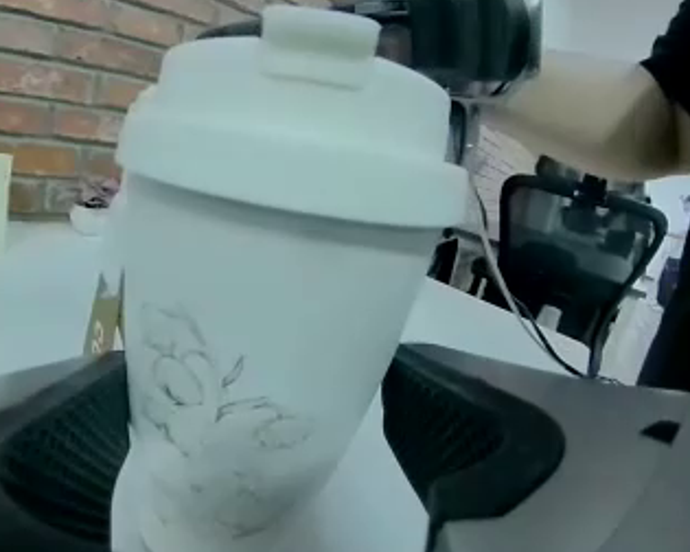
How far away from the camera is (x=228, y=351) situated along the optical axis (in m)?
0.058

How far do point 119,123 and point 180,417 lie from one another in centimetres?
50.2

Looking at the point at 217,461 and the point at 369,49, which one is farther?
the point at 217,461

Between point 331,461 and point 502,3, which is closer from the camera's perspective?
point 331,461

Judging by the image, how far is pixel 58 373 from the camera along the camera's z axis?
5.7cm

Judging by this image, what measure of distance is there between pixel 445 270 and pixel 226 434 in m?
1.395

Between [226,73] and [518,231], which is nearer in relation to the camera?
[226,73]

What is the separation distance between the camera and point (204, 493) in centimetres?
7.6

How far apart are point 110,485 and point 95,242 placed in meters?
0.404

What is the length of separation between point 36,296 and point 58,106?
0.966 ft

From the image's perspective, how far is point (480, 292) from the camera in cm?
140.5

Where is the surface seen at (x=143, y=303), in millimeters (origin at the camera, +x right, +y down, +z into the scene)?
(-39, 7, 58)

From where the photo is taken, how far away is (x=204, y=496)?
77 millimetres

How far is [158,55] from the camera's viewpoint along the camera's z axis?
1.238ft

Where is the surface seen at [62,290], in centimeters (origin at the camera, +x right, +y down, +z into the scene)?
(-26.2, 2.8, 24.5)

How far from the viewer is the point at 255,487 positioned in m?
0.077

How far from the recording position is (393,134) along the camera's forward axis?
2.05 inches

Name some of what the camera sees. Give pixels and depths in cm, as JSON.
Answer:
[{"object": "smooth white tapered bottle", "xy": [274, 290], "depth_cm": 5.3}]
